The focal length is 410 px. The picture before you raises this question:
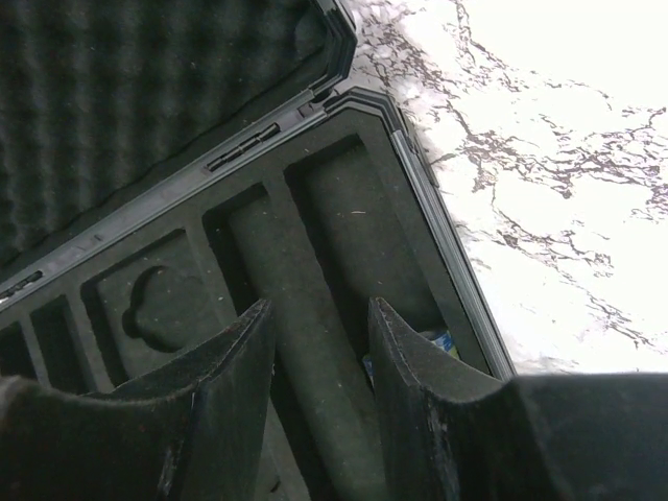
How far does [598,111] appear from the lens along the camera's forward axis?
18.8cm

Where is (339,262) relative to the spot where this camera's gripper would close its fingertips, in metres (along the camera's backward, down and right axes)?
(-0.046, -0.015, 0.007)

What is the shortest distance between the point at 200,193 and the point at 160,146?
0.034 m

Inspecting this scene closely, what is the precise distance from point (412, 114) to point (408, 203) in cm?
7.0

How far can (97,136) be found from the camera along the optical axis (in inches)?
8.39

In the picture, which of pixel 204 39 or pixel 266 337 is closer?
pixel 266 337

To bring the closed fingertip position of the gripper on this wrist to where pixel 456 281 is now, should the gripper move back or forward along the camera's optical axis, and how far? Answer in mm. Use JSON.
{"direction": "forward", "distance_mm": 19}

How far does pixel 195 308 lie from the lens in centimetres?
22.5

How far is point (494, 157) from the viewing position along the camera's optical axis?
205 mm

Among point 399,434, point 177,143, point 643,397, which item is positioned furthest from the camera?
point 177,143

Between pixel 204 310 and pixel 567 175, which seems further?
pixel 204 310

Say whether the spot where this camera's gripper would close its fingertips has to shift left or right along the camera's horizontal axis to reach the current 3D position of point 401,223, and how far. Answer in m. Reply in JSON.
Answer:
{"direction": "right", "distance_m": 0.033}

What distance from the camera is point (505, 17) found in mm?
198

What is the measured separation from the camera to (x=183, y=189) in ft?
0.688

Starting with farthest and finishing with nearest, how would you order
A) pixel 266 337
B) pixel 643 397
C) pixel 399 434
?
pixel 266 337, pixel 399 434, pixel 643 397

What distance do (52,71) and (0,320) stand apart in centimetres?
17.3

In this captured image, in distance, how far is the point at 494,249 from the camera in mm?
209

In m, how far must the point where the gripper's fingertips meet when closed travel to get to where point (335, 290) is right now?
0.040

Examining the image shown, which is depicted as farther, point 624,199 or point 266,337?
point 624,199

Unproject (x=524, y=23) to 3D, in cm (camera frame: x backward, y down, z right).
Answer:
(-19.5, -11.1, 9.0)

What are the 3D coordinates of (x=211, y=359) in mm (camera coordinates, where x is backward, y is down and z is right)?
(-88, 23, -27)

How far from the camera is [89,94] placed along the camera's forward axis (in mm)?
197

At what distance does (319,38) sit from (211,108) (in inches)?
2.43

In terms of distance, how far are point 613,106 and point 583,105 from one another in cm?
1.2

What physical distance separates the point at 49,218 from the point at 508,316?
0.887ft

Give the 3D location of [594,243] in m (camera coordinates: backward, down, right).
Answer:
(-0.193, -0.005, 0.122)

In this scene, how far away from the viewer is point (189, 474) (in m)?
0.065
